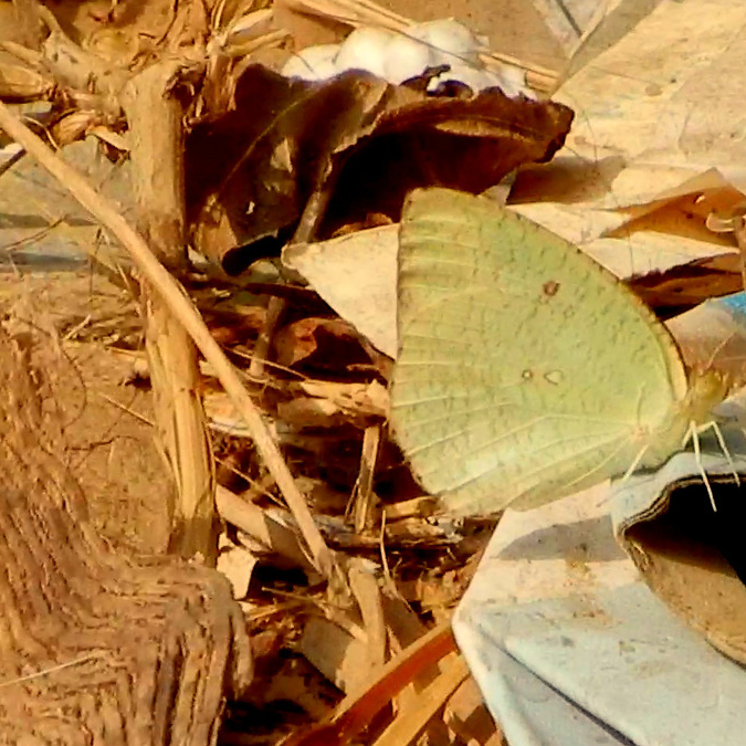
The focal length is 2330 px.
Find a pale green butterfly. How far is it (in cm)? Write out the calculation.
Location: (526, 363)
Endpoints: (399, 249), (712, 498)
Span in pixels = sqrt((712 - 399)^2 + (498 - 249)^2) = 400 px
True span ≈ 3.5 cm
Distance = focal length * true span / span in pixels = 2330 * 3.5 / 400 = 20.4 cm
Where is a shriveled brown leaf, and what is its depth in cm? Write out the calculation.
Location: (348, 154)
Endpoints: (189, 181), (569, 117)
Span in pixels = sqrt((569 - 189)^2 + (181 - 117)^2) = 385 px
True span ≈ 3.9 cm
Distance = focal length * true span / span in pixels = 2330 * 3.9 / 385 = 23.6 cm
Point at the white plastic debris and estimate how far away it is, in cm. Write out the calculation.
Location: (412, 59)
Endpoints: (294, 54), (521, 69)
Span in pixels = sqrt((521 - 294)^2 + (69 - 54)^2) = 227 px
True span ≈ 2.4 cm
Distance = focal length * true span / span in pixels = 2330 * 2.4 / 227 = 24.6 cm
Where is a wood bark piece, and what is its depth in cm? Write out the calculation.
Location: (161, 325)
Endpoints: (148, 67), (196, 553)
Span in pixels = sqrt((196 - 148)^2 + (553 - 67)^2) = 488 px
True span ≈ 4.5 cm
Distance = focal length * true span / span in pixels = 2330 * 4.5 / 488 = 21.5 cm
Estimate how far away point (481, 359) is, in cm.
21.0
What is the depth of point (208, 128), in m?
0.233
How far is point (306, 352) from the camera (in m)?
0.238
